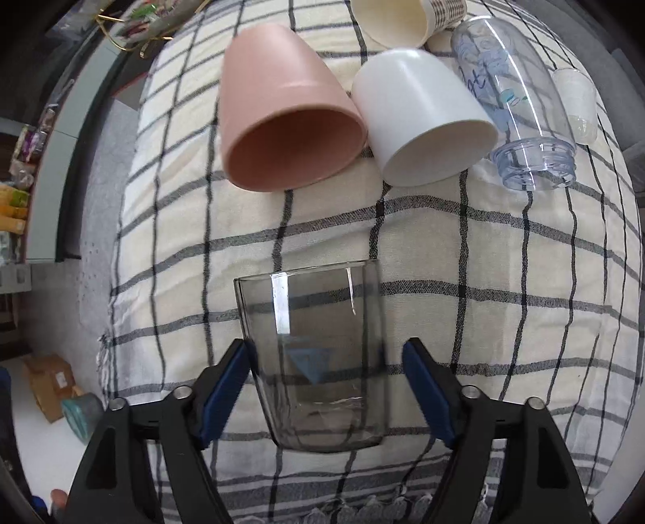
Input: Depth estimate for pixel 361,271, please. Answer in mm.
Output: 137 mm
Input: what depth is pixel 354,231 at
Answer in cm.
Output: 14.6 cm
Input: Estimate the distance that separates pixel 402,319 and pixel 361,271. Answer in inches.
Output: 1.6 in
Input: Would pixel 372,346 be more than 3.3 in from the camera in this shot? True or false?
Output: true
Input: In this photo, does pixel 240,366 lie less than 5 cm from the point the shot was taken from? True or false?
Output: false
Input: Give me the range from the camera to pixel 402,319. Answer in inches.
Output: 5.7 in
